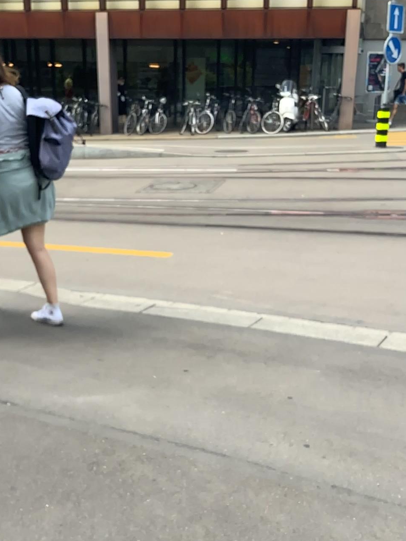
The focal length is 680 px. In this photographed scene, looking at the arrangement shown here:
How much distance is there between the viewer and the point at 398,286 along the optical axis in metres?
4.76

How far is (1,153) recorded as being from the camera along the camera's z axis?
398 cm

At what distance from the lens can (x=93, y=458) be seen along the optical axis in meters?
2.69

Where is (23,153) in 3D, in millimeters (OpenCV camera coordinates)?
(-1069, -693, 4081)

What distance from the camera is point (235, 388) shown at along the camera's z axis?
3.33 m

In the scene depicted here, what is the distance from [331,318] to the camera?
14.3 feet

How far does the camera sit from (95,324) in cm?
426

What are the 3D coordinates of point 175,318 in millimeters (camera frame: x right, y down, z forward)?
(-175, 311, 4374)

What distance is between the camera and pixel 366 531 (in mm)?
2228

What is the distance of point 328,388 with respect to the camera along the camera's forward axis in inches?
131

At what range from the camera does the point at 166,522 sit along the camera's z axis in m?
2.29

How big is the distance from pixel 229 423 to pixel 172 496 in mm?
601

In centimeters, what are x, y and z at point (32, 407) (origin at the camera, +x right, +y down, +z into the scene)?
(-78, 63, 312)

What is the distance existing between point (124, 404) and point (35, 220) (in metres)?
1.50
